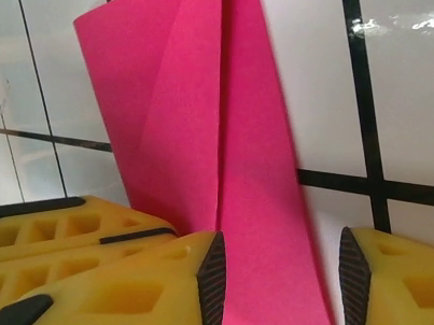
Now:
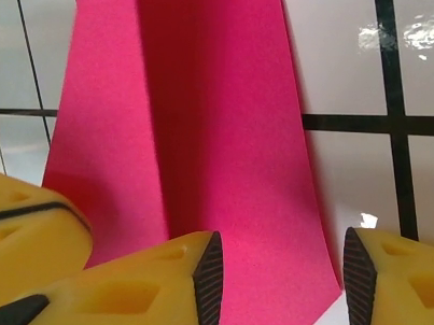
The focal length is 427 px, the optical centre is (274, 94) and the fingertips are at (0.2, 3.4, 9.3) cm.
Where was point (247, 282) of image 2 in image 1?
[244, 320]
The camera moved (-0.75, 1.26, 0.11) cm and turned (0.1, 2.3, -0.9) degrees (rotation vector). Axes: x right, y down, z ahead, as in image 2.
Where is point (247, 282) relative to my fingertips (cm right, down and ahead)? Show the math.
Match in image 1: (244, 320)
Lens distortion: small
Without the rotation = (244, 320) rotated by (-0.1, -2.3, 0.9) degrees = (223, 321)
Shift in y = 321 − 282 = 39 px
Pixels from centre = 321 − 94 = 227 px
Depth = (focal length × move down − pixels from centre × move ahead) ÷ shift = (427 × 1.26 − 227 × 0.11) ÷ 39 = (538.02 − 24.97) ÷ 39 = 513.05 ÷ 39 = 13.2 cm
Right of the camera = (x − centre x) × depth ÷ focal length = (247 − 274) × 13.2 ÷ 427 = -0.8 cm
Down from the camera = (y − centre y) × depth ÷ focal length = (282 − 94) × 13.2 ÷ 427 = 5.8 cm
Offset = (right, down, depth) − fingertips = (-0.8, 5.8, 13.2) − (0.2, 3.4, 9.3) = (-1.0, 2.4, 3.9) cm
Between the fingers? no
